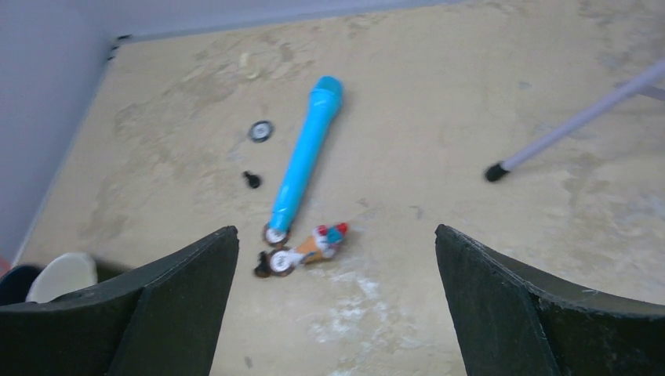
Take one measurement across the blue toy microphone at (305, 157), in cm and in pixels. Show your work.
Physical size: about 25.0 cm
Edge pixels: (275, 247), (333, 78)
Size in the image = sqrt((333 - 275)^2 + (247 - 78)^2) = 179 px
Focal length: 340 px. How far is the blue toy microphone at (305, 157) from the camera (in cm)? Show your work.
Distance = focal length * physical size / size in the image = 340 * 25.0 / 179 = 47.5 cm
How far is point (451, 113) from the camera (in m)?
0.468
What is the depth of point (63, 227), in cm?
55.1
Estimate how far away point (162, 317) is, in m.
0.087
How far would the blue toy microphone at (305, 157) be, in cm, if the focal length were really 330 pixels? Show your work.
Distance = focal length * physical size / size in the image = 330 * 25.0 / 179 = 46.1 cm
